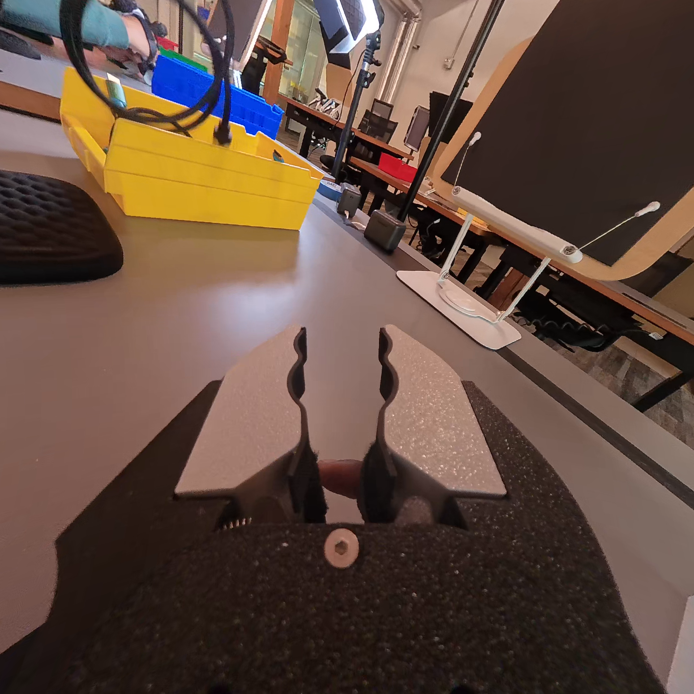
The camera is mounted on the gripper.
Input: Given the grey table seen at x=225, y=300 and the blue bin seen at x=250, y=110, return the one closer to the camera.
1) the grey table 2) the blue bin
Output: 1
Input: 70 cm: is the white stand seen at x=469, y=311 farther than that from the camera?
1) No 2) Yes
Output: 1
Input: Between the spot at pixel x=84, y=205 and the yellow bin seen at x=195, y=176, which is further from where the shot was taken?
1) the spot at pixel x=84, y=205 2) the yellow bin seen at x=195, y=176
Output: 2
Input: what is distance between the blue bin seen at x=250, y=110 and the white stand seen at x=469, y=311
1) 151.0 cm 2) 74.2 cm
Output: 2
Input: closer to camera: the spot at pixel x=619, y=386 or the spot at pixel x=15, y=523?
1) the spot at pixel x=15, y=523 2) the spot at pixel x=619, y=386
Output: 1
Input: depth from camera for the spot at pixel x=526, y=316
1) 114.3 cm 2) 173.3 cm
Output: 2
